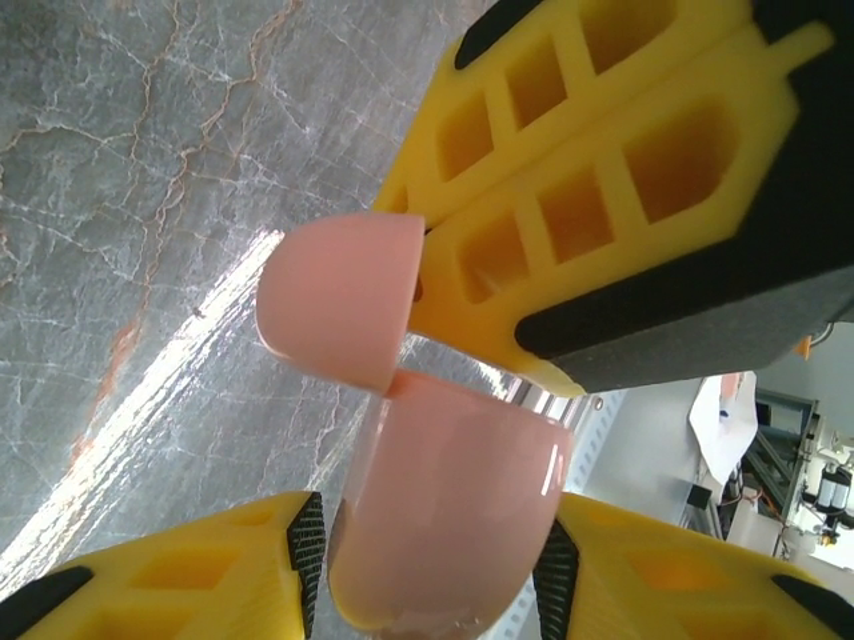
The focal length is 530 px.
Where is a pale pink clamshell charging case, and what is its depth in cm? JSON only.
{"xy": [336, 287], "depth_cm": 5.4}
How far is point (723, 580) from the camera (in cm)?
6.2
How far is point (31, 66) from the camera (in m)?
0.119
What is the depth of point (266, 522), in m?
0.077
